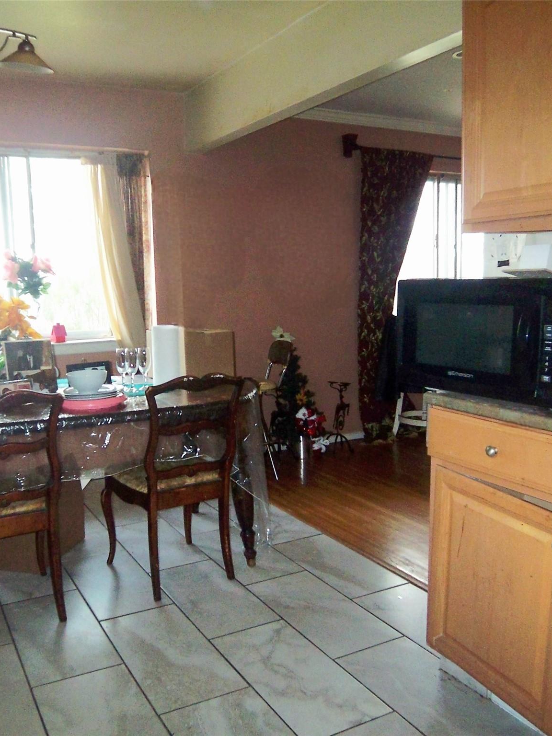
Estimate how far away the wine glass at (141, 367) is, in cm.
299.4
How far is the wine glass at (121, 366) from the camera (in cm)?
299.6
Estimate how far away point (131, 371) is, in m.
2.913
